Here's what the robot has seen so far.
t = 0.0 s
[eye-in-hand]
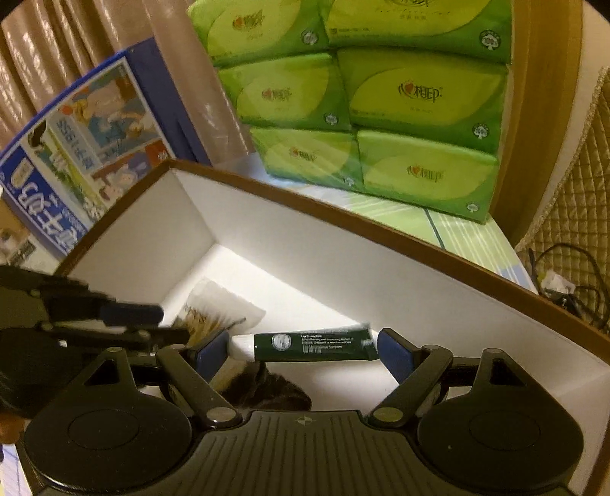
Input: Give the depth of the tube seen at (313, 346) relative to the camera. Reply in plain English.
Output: The range from the camera to the tube seen at (313, 346) is 5.3 inches.
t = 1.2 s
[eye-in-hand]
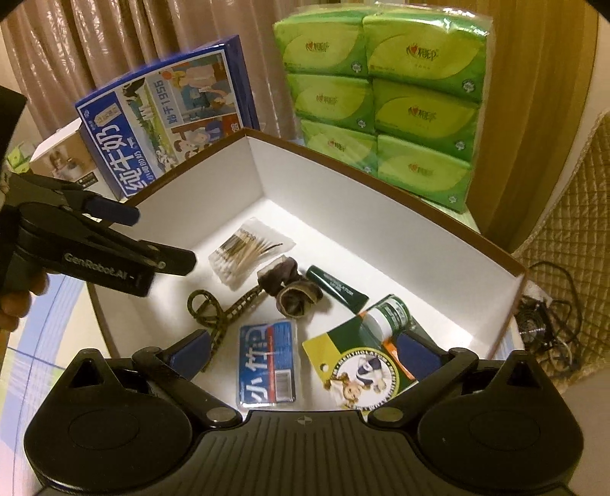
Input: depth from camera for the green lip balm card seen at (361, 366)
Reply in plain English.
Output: From where the picture was taken, the green lip balm card seen at (361, 366) is about 9.8 inches away.
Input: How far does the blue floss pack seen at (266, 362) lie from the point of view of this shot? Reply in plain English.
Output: The z-distance from the camera to the blue floss pack seen at (266, 362) is 9.2 inches.
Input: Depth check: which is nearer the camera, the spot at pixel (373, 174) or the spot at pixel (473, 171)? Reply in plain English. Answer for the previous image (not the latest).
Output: Checking the spot at pixel (373, 174) against the spot at pixel (473, 171), the one with less depth is the spot at pixel (473, 171).
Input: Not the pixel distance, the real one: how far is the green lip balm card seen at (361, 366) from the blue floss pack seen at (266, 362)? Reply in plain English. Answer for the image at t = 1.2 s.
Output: The estimated distance from the blue floss pack seen at (266, 362) to the green lip balm card seen at (361, 366) is 3.5 inches.
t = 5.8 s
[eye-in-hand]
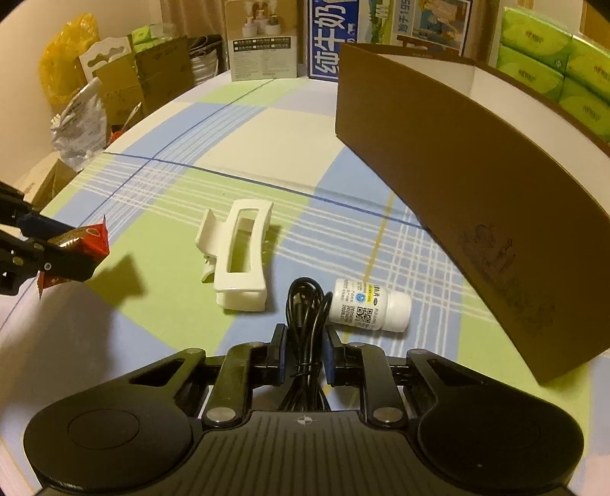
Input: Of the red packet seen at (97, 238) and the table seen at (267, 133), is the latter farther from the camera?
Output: Yes
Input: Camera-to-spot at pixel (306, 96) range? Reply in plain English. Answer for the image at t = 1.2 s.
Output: Seen from the camera, the spot at pixel (306, 96) lies at a depth of 13.9 inches.
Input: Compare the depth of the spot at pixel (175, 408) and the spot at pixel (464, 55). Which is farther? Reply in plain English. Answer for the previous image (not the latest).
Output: Of the spot at pixel (175, 408) and the spot at pixel (464, 55), the one sitting further away is the spot at pixel (464, 55).
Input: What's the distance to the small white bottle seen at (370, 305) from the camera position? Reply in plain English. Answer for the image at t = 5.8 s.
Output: The distance between the lens and the small white bottle seen at (370, 305) is 6.2 inches.
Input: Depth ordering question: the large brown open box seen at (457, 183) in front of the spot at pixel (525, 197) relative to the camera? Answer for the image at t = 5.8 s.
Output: No
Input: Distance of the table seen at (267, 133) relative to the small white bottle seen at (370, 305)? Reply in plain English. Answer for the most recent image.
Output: The small white bottle seen at (370, 305) and the table seen at (267, 133) sit about 10.7 inches from each other.
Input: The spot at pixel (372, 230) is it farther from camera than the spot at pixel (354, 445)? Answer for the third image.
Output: Yes
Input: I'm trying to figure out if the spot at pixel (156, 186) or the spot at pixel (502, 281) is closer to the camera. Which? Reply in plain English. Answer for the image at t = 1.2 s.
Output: Comparing the spot at pixel (156, 186) and the spot at pixel (502, 281), the smaller distance from the camera belongs to the spot at pixel (502, 281).
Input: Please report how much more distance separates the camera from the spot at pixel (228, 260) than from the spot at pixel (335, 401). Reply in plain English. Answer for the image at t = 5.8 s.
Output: The depth gap between the spot at pixel (335, 401) and the farther spot at pixel (228, 260) is 1.6 inches.
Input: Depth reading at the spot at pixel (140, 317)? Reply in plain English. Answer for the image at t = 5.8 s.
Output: The spot at pixel (140, 317) sits 7.0 inches from the camera.
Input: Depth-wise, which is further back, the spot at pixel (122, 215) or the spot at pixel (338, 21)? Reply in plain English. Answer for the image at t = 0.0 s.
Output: In terms of distance to the camera, between the spot at pixel (122, 215) and the spot at pixel (338, 21) the larger belongs to the spot at pixel (122, 215).
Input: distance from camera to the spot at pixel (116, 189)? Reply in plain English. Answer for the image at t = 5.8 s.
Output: Judging by eye, the spot at pixel (116, 189) is 10.9 inches from the camera.
